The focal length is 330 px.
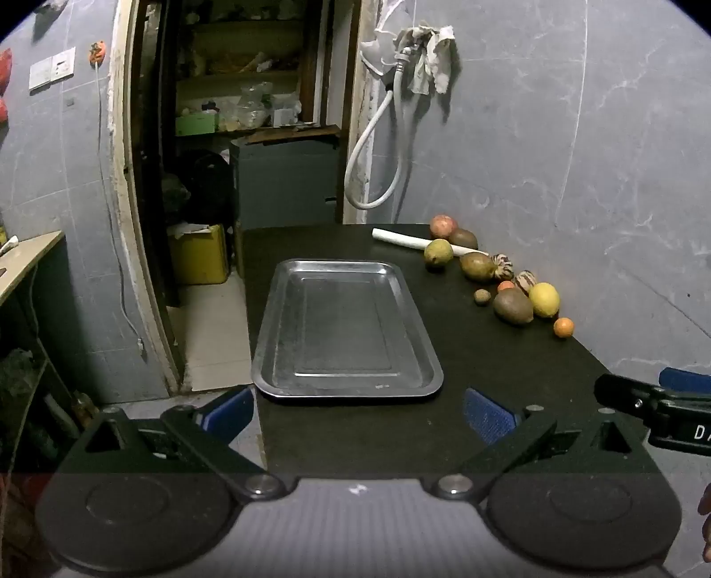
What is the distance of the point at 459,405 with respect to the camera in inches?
13.26

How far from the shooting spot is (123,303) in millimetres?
893

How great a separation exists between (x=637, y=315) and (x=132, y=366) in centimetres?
143.7

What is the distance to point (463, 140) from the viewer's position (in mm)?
667

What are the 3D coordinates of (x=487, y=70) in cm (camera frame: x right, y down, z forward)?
(27.0, -50.3, 53.1)

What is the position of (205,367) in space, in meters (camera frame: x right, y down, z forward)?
(-0.671, 0.259, 1.311)

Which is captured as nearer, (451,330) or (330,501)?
(330,501)

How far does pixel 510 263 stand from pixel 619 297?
0.229m

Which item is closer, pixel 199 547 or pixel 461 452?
pixel 199 547

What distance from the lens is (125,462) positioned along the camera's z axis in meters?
0.056

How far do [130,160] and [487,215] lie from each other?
97.4 centimetres

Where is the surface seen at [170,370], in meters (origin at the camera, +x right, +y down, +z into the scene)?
(-0.731, 0.241, 1.110)

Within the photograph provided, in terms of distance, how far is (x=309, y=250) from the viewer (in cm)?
62.7

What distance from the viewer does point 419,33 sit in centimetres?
58.5

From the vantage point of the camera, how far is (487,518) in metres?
0.047

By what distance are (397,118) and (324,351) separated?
0.721m

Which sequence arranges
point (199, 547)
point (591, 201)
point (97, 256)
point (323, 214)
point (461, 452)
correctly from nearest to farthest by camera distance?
point (199, 547)
point (461, 452)
point (591, 201)
point (97, 256)
point (323, 214)

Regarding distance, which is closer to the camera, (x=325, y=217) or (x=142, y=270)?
(x=142, y=270)

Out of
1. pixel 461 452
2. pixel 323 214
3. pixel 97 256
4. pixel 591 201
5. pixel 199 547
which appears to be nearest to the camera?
pixel 199 547

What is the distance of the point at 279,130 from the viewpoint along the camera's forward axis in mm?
1325

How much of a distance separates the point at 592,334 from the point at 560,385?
14.0cm

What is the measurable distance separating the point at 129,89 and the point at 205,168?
3.212 ft

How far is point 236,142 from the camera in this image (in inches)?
49.43
